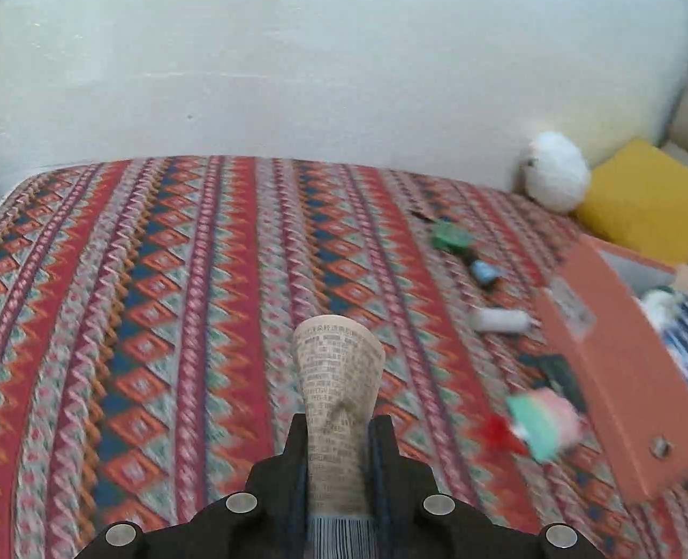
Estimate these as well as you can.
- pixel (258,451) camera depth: 8 in
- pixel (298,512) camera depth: 3 in
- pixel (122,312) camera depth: 10 in
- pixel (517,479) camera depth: 9 in
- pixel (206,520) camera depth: 2 in
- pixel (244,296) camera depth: 12 in
